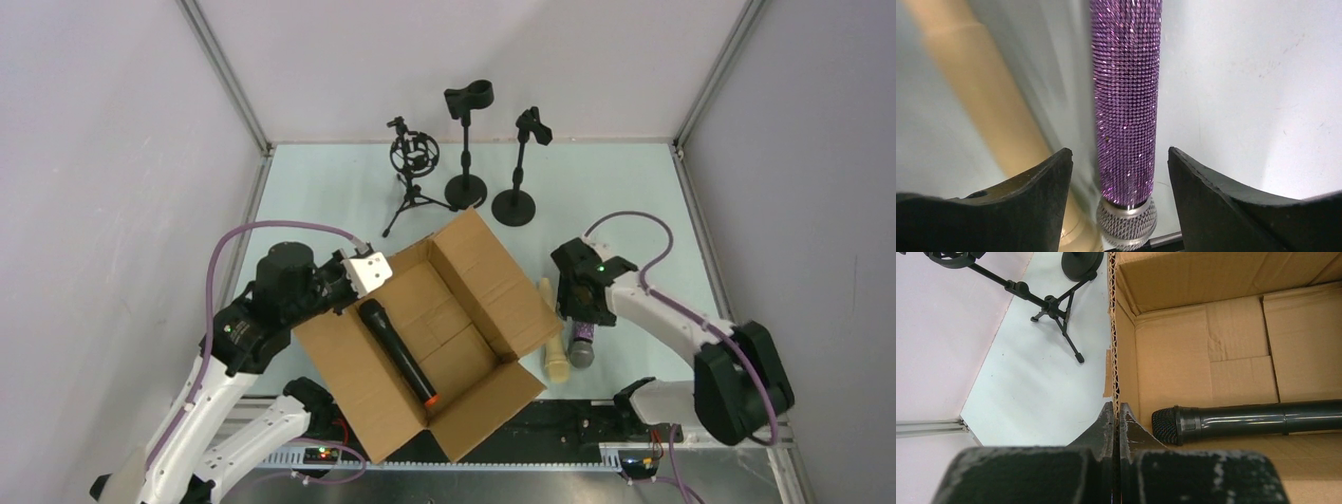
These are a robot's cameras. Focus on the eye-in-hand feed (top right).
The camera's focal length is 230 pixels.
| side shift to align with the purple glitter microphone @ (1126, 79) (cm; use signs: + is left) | -0.4 |
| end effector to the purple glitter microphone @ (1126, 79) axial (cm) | 1.5 |
